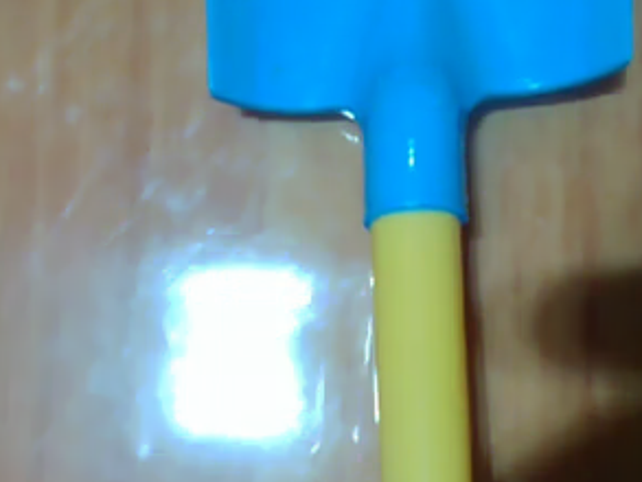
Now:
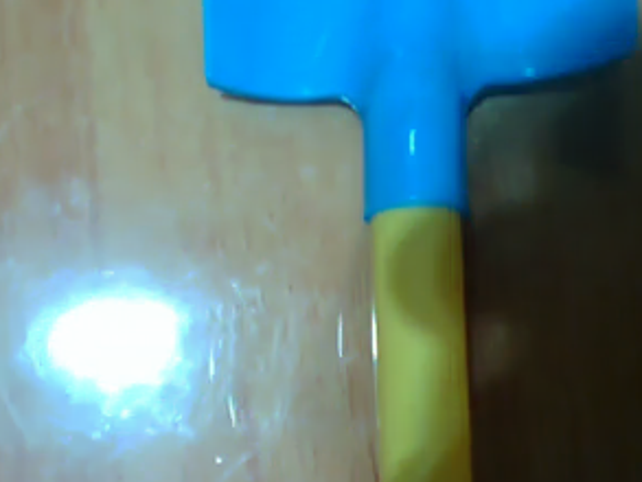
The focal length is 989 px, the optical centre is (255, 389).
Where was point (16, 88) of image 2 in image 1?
out of view
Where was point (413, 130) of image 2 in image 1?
moved
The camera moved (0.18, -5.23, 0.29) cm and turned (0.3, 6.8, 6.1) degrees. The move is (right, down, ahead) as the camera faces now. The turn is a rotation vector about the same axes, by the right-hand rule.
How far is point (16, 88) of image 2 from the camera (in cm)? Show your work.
Match in image 1: out of view, so can't triangulate
Depth by eye ≈ 24.9 cm
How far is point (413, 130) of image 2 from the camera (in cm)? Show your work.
Match in image 1: it moved, so can't triangulate
Depth by eye ≈ 21.0 cm
